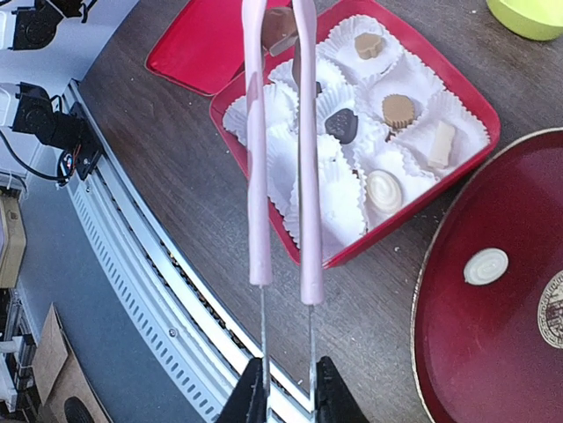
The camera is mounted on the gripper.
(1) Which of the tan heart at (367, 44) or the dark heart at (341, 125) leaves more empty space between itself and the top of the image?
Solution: the dark heart
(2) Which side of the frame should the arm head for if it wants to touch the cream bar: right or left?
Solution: right
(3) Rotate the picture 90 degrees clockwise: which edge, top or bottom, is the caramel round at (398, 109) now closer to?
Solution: bottom
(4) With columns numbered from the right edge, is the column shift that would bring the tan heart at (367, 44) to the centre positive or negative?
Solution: positive
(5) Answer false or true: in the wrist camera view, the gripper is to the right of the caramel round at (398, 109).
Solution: false
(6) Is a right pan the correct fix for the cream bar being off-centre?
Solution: yes
